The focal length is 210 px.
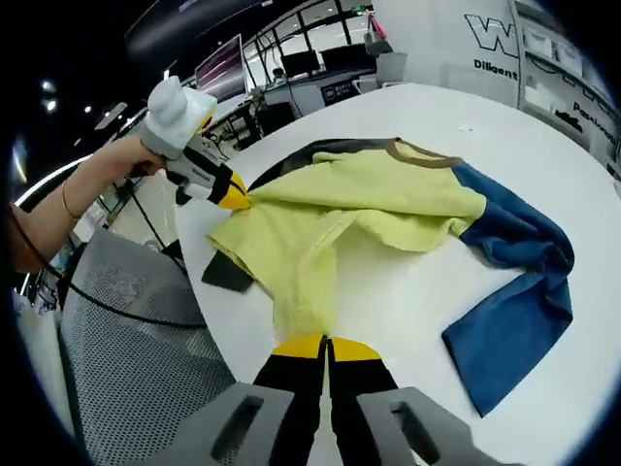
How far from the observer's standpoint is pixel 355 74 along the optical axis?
1.69 m

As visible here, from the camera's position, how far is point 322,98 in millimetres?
1700

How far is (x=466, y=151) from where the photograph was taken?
0.27 m

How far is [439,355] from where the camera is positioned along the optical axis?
4.80 inches

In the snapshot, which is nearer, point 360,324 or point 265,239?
point 360,324

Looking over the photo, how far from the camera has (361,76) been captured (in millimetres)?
1731

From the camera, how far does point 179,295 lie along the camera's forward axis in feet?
0.72

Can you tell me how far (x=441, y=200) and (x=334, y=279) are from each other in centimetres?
13.5

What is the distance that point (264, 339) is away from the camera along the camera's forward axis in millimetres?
169

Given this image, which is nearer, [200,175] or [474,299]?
[474,299]

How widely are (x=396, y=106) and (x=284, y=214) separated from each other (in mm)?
520

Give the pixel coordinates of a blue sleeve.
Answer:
(514,292)

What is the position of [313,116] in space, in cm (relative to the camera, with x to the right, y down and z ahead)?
(-2.8, -40.1, 55.7)

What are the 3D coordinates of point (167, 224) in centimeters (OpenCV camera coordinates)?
(-186.7, -21.9, 193.2)

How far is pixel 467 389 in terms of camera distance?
0.10m

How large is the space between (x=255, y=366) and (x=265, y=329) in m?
0.04

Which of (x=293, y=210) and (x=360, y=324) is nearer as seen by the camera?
(x=360, y=324)

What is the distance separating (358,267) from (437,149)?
272 mm
